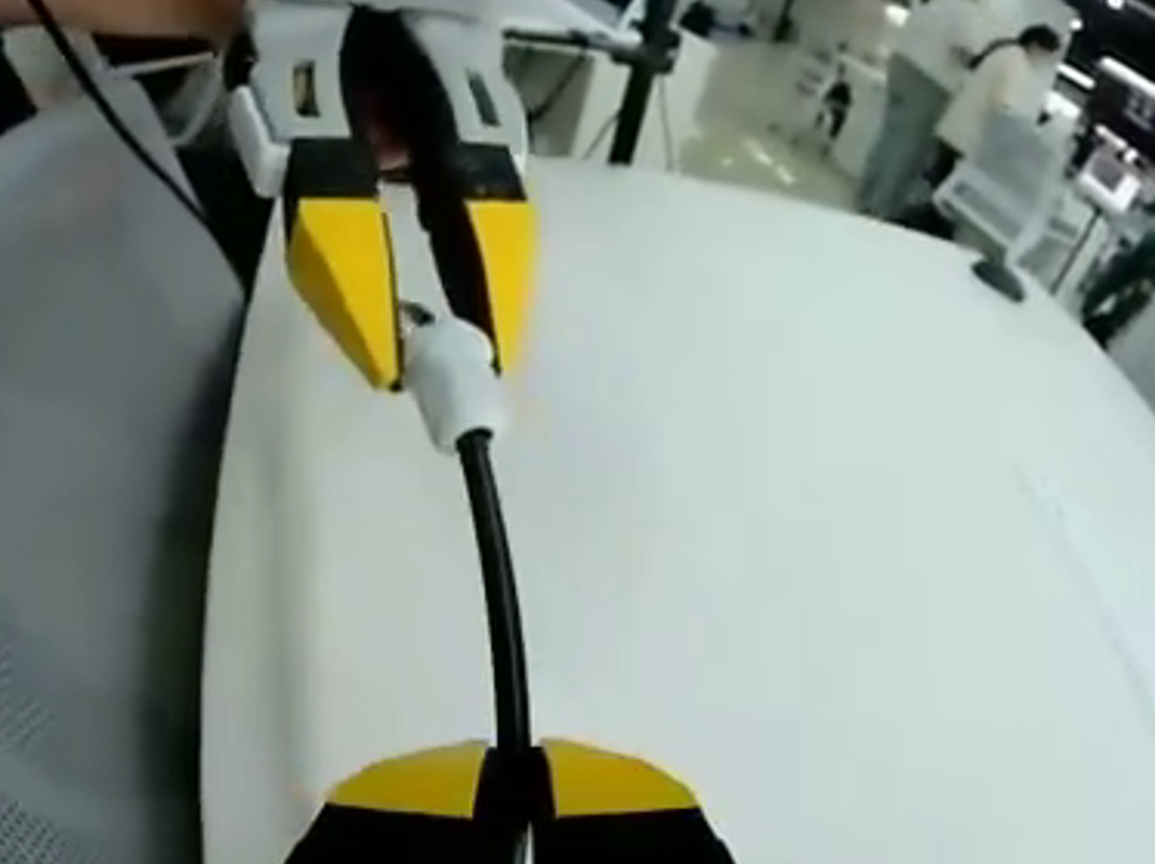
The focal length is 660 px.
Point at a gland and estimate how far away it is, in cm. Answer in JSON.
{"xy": [443, 378], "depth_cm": 14.6}
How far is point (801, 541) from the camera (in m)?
0.33
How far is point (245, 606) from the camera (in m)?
0.25
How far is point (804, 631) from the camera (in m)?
0.28
